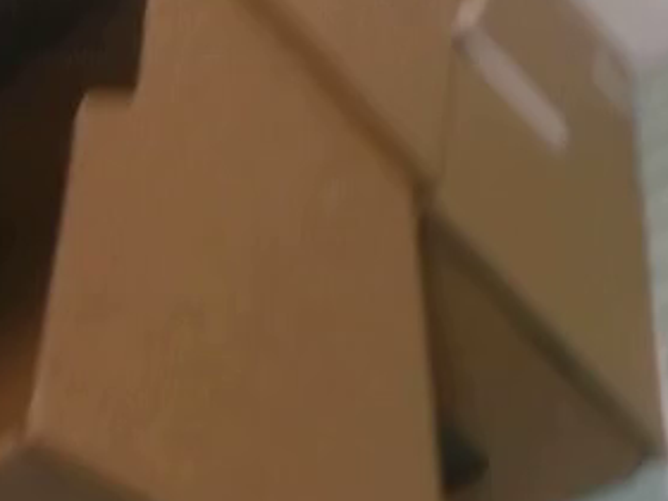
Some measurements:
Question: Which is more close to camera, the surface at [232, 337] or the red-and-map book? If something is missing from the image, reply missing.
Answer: missing

Question: Please report the distance between the lens and the surface at [554, 464]. In inches, please.
Answer: 19.9 inches

